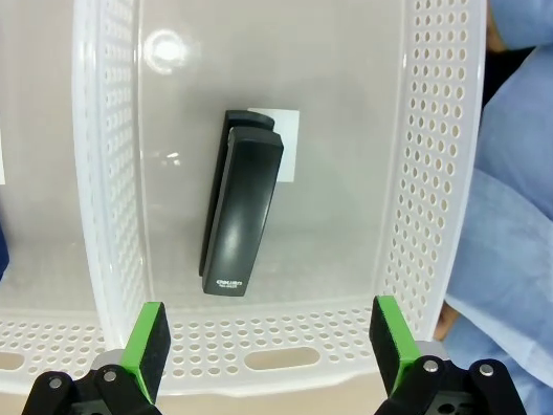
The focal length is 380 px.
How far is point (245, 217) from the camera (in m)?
0.216
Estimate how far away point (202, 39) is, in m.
0.225
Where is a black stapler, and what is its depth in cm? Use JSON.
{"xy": [241, 216], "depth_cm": 21.6}
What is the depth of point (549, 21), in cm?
26.6
